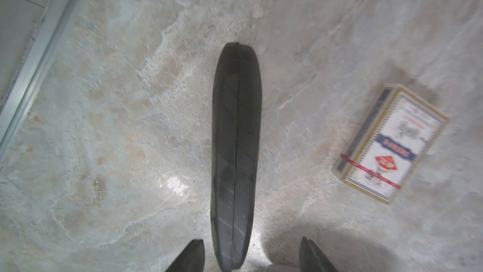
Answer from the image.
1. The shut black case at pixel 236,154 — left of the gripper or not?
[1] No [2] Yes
2
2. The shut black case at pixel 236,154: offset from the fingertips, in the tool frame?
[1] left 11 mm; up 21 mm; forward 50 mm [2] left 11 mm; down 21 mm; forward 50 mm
1
